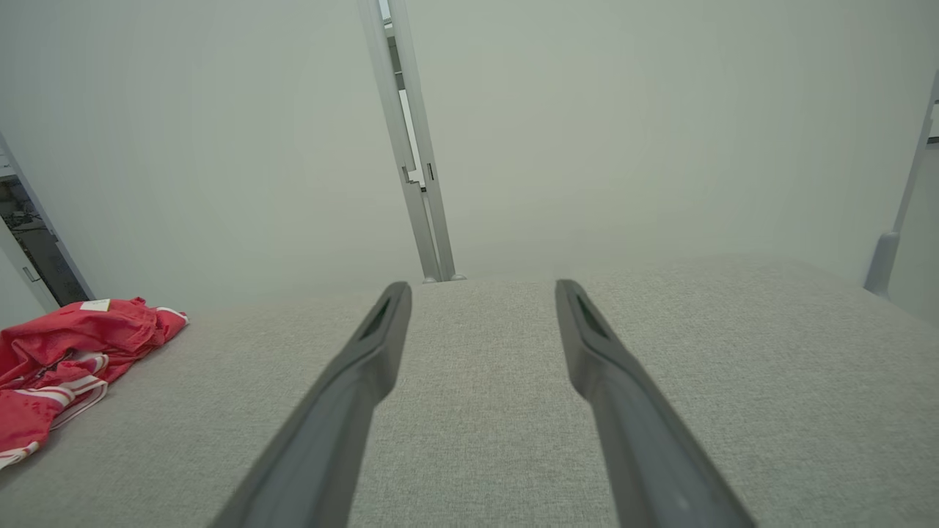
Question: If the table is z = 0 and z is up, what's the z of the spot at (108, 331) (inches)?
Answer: 1.8

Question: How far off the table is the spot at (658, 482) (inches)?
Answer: 6.6

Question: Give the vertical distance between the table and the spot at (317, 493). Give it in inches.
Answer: 6.9

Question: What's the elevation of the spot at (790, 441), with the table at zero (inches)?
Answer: 0.0

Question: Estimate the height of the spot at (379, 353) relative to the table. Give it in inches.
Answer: 7.0

